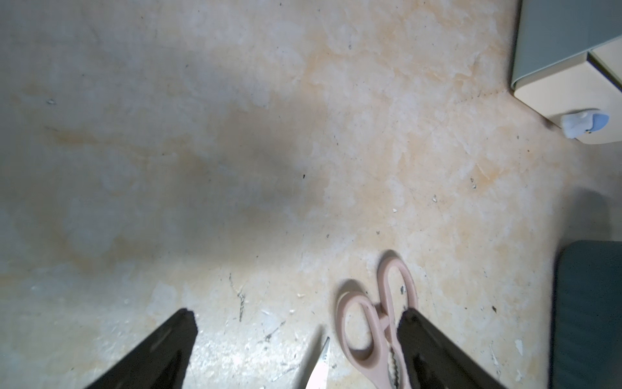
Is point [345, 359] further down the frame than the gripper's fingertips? Yes
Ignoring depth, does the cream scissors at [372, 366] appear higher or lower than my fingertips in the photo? Lower
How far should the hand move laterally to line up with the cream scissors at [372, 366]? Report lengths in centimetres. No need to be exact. Right: 5 centimetres
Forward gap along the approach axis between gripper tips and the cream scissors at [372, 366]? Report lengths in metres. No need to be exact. About 0.03 metres
